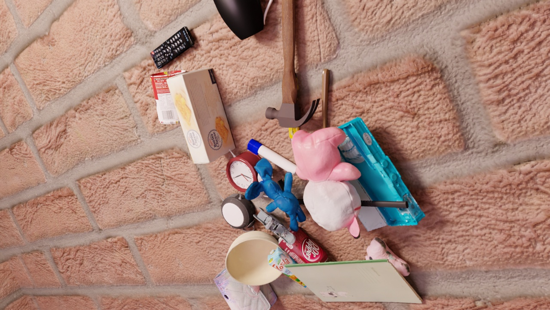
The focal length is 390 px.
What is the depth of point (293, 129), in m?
0.84
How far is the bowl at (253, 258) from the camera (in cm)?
99.8
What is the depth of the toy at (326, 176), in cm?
75.9
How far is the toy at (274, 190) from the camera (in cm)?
87.0
